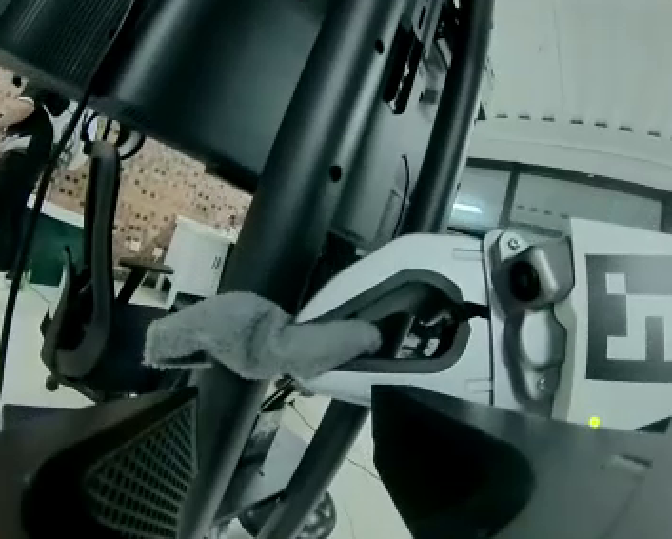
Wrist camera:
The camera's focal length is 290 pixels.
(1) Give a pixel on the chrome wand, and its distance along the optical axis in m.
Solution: chrome wand not visible
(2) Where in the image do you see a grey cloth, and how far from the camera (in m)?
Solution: (219, 336), 0.119 metres
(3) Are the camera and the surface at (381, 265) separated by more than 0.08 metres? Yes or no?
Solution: yes
